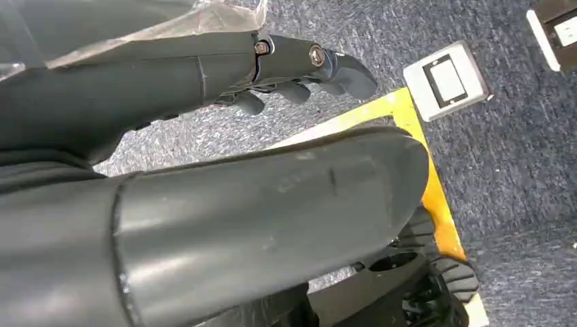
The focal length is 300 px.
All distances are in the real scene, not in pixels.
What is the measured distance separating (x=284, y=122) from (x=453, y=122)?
1.001 ft

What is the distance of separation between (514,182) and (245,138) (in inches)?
19.36

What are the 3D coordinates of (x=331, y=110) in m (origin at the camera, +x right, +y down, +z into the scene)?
(0.083, -0.104, 0.563)

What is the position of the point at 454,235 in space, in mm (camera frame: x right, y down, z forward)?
(285, 120, 503)

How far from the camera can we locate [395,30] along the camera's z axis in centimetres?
49.9

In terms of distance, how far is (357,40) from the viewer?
52.5 cm

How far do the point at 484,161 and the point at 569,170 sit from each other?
0.11 meters

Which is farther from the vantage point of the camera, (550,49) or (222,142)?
(222,142)

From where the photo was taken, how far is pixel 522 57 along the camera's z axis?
438 millimetres

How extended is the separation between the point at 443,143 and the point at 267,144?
330 millimetres

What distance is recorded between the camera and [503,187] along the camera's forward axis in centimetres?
47.2

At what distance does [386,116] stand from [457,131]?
0.383 feet

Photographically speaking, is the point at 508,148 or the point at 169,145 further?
the point at 169,145

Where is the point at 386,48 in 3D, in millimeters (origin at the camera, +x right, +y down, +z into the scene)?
(171, -202, 510)

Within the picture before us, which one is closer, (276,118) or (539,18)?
(539,18)

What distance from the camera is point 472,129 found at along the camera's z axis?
475mm

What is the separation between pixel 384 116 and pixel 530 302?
1.291 feet

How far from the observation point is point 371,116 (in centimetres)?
52.9

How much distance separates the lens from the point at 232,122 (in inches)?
25.75

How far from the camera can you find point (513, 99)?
1.470ft

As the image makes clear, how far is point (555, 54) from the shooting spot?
0.42 meters
